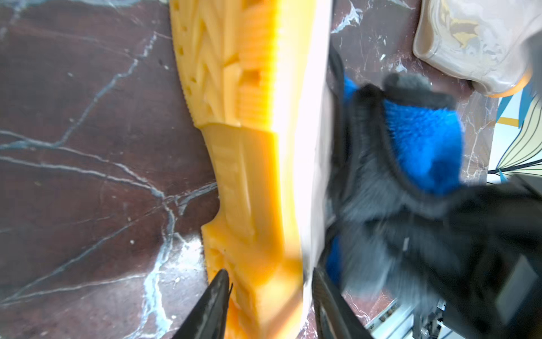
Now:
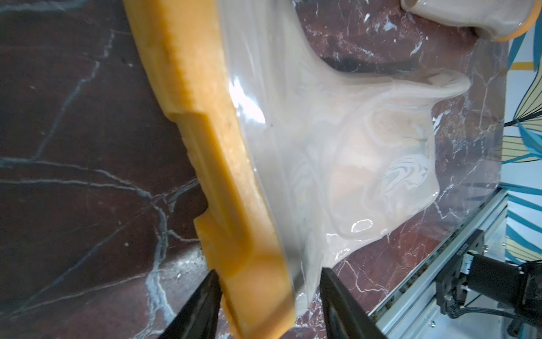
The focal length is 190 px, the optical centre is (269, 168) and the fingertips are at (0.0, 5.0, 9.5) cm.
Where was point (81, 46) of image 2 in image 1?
[123, 42]
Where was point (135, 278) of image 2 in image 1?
[134, 278]
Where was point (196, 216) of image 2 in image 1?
[204, 223]
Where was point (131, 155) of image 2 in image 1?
[152, 153]
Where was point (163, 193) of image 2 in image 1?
[176, 195]
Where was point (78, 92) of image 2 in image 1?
[112, 85]
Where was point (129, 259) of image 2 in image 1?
[131, 257]
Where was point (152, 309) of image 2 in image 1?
[145, 311]
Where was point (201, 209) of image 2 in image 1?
[210, 216]
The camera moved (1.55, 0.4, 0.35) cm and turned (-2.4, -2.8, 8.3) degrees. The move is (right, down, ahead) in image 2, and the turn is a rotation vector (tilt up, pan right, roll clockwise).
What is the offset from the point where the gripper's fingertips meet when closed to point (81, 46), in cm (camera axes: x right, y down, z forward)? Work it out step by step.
Match in image 1: (123, 42)
Lens distortion: small
With the camera's turn undone = (123, 42) rotated by (2.4, 2.8, -8.3) degrees = (117, 57)
Shift in x = 117 - 81 = 36 px
Pixels from centre = 117 - 269 = -152 px
Depth = (focal length * move right - pixels from centre * move ahead) / shift = (190 * 1.55 - (-152) * 0.35) / 36 = (294.5 - (-53.2)) / 36 = 347.7 / 36 = 9.7 cm
Right of the camera ≈ -9.7 cm
Down from the camera ≈ -5.9 cm
Offset = (right, down, depth) - fingertips = (-9.7, -5.9, 9.7) - (0.0, 5.0, 9.5) = (-9.7, -10.9, 0.2) cm
Would the fingertips close on that exact spot? no
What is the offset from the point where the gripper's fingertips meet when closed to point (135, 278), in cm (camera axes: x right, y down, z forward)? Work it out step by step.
Match in image 1: (134, 278)
Lens distortion: small
With the camera's turn undone = (134, 278) rotated by (2.4, 2.8, -8.3) degrees = (166, 281)
Shift in x = 166 - 135 = 31 px
Pixels from centre = 166 - 269 = -103 px
Depth = (focal length * move right - pixels from centre * move ahead) / shift = (190 * 1.55 - (-103) * 0.35) / 31 = (294.5 - (-36.05)) / 31 = 330.55 / 31 = 10.7 cm
Right of the camera ≈ -7.6 cm
Down from the camera ≈ 5.9 cm
Offset = (right, down, depth) - fingertips = (-7.6, 5.9, 10.7) - (0.0, 5.0, 9.5) = (-7.6, 0.9, 1.2) cm
Would the fingertips close on that exact spot? no
